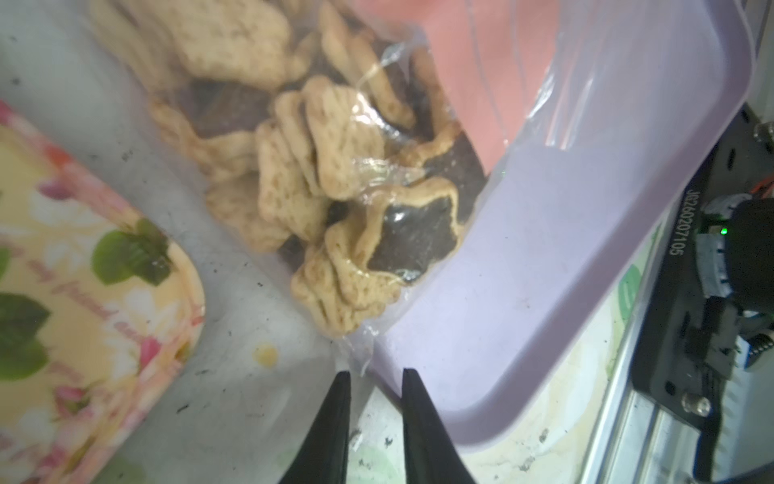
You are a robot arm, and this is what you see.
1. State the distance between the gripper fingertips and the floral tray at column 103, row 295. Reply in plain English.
Distance from the fingertips to the floral tray at column 103, row 295: 9.0 cm.
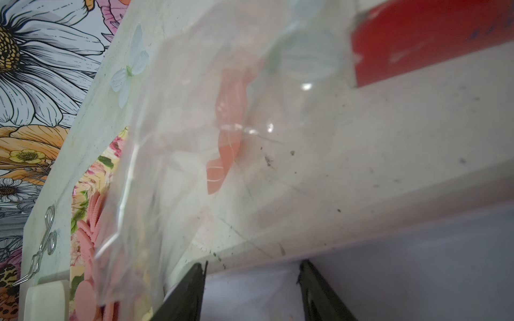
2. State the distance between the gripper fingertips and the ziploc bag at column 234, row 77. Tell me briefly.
Distance from the fingertips to the ziploc bag: 13.1 cm.
